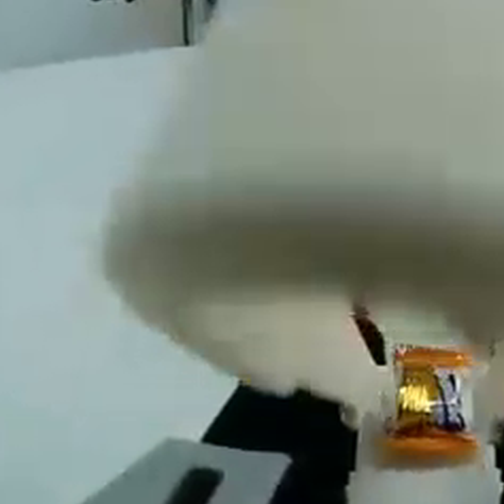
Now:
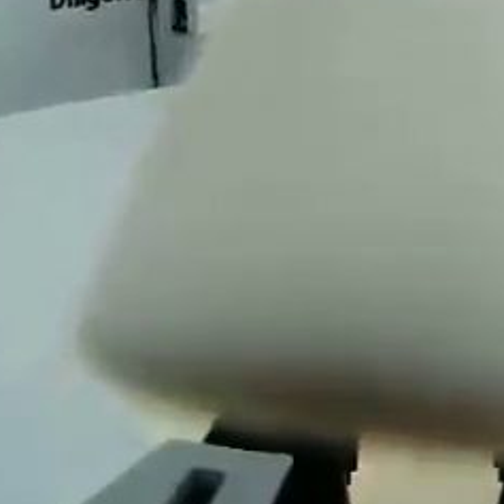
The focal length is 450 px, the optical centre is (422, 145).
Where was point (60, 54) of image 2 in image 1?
[99, 41]
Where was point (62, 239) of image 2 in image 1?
[130, 102]
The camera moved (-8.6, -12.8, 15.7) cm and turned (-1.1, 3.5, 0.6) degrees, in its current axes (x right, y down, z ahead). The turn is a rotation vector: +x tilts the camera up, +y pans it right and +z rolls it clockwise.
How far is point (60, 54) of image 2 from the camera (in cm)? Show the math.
Match in image 1: (99, 41)
Lens distortion: too large to triangulate
Depth by eye ~ 162.9 cm
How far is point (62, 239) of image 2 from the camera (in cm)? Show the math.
Match in image 1: (130, 102)
Lens distortion: too large to triangulate
Depth by eye ~ 26.2 cm
